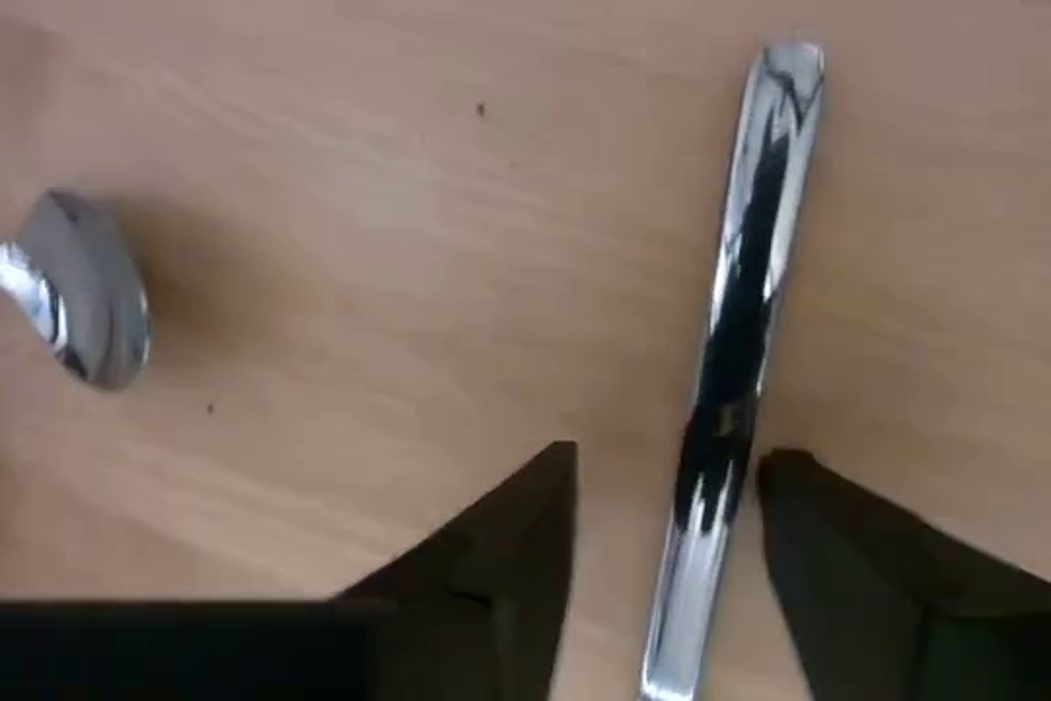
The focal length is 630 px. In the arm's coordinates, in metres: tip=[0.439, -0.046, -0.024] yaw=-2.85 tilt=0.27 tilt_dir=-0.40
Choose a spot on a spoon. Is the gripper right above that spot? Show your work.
Spoon: at (80, 310)
Going straight down, the gripper lands at: (678, 466)
Offset right in the image ≈ -0.086 m
Offset up in the image ≈ 0.029 m
Image right, in the arm's axes = (cos(yaw), sin(yaw)) = (cos(-2.85), sin(-2.85)) = (-0.958, -0.287)
Image up, in the arm's axes = (-sin(yaw), cos(yaw)) = (0.287, -0.958)
Move = offset right · image right + offset up · image up = -0.086 · (-0.958, -0.287) + 0.029 · (0.287, -0.958) = (0.091, -0.003) m
Goal = tip + move = (0.439, -0.046) + (0.091, -0.003) = (0.530, -0.049) m
Length of the move = √(0.091² + (-0.003)²) = 0.091 m
Lined up (within 0.02 m)? 0.091 ≥ 0.02, so no
